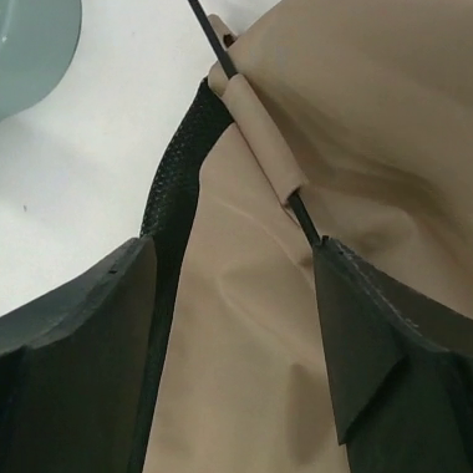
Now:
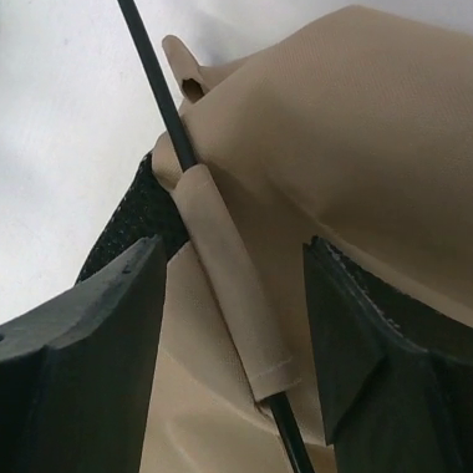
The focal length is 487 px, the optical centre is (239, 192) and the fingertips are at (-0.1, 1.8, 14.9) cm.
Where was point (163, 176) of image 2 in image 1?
[216, 87]
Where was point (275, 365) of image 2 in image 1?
[292, 173]
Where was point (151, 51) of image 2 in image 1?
[204, 16]
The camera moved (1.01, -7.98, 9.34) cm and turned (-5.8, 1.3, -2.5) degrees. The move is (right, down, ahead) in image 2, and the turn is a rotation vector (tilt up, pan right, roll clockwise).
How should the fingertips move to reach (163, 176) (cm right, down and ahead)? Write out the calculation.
Same point in image 1: (216, 87)
Lens distortion: small
Without the rotation = (216, 87) rotated by (5.8, -1.3, 2.5) degrees = (210, 33)
Shift in y = 33 - 176 = -143 px
Pixels from centre = 33 - 192 = -159 px
Depth = (focal length × move down - pixels from centre × move ahead) / shift = (487 × (-7.98) - (-159) × 9.34) / (-143) = (-3886.26 - (-1485.06)) / (-143) = -2401.2 / (-143) = 16.8 cm
Right of the camera = (x - centre x) × depth / focal length = (163 - 239) × 16.8 / 487 = -2.6 cm
Down from the camera = (y - centre y) × depth / focal length = (176 - 192) × 16.8 / 487 = -0.6 cm
Offset = (right, down, depth) - fingertips = (-2.6, -0.6, 16.8) - (-0.1, 1.8, 14.9) = (-2.5, -2.4, 1.9) cm
Between the fingers? no
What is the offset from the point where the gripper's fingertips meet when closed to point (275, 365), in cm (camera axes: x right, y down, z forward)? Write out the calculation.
Same point in image 1: (292, 173)
Lens distortion: small
Without the rotation = (292, 173) rotated by (5.8, -1.3, 2.5) degrees = (283, 125)
Shift in y = 125 - 365 = -240 px
Pixels from centre = 125 - 192 = -67 px
Depth = (focal length × move down - pixels from centre × move ahead) / shift = (487 × (-7.98) - (-67) × 9.34) / (-240) = (-3886.26 - (-625.78)) / (-240) = -3260.48 / (-240) = 13.6 cm
Right of the camera = (x - centre x) × depth / focal length = (275 - 239) × 13.6 / 487 = 1.0 cm
Down from the camera = (y - centre y) × depth / focal length = (365 - 192) × 13.6 / 487 = 4.8 cm
Offset = (right, down, depth) - fingertips = (1.0, 4.8, 13.6) - (-0.1, 1.8, 14.9) = (1.1, 3.0, -1.3) cm
Between the fingers? maybe
